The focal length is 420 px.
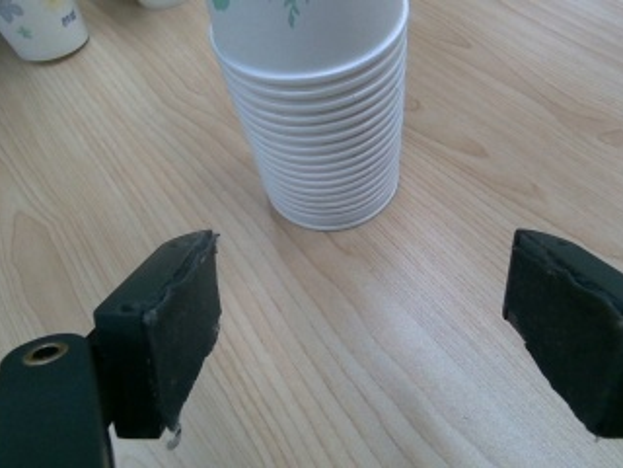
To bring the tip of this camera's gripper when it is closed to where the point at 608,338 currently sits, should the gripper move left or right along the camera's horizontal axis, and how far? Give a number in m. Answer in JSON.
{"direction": "right", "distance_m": 0.034}

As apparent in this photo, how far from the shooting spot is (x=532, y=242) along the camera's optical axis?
8.7 centimetres

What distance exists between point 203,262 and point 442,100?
0.692 feet

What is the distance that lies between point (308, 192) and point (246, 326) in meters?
0.068

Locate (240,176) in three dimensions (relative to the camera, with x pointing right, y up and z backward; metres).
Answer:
(-0.040, 0.033, -0.242)

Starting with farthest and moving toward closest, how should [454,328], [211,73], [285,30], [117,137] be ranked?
1. [211,73]
2. [117,137]
3. [454,328]
4. [285,30]

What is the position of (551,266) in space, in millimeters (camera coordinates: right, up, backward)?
(46, -6, -79)

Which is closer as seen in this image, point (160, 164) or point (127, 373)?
point (127, 373)

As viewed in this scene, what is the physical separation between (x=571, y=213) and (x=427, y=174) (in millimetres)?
73

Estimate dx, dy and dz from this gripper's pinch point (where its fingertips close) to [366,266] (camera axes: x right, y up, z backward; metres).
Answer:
(0.013, -0.009, -0.091)

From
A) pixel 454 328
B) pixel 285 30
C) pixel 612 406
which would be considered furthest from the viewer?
pixel 454 328

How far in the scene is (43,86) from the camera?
1.013 feet

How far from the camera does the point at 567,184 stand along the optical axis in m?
0.210

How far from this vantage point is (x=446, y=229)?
0.679ft

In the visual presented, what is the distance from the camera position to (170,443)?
0.568 ft

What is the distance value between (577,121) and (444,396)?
6.72 inches

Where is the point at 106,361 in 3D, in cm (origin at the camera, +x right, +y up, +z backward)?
(-3.2, -2.0, -6.8)

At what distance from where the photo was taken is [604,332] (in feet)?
0.217

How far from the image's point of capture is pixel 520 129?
0.761 ft

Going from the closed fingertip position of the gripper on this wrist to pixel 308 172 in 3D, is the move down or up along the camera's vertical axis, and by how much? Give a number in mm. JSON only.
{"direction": "up", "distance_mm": 32}

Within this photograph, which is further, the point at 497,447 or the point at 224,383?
the point at 224,383

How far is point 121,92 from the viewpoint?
0.294 m

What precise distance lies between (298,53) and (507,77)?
0.180 m

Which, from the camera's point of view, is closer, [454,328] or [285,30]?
[285,30]

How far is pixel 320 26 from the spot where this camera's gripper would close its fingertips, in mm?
69

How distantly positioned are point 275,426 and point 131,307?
12.5 centimetres

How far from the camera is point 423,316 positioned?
186 millimetres
